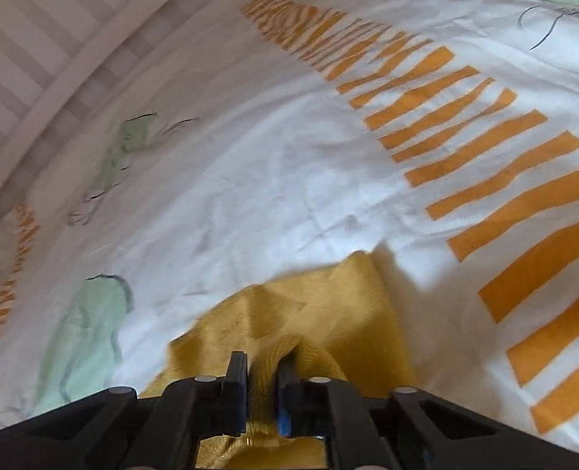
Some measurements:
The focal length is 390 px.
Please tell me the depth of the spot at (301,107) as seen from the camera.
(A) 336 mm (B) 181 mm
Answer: (A)
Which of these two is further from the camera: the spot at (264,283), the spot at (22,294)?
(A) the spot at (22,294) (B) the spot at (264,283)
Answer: (A)
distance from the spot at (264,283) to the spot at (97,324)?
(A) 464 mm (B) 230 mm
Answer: (B)
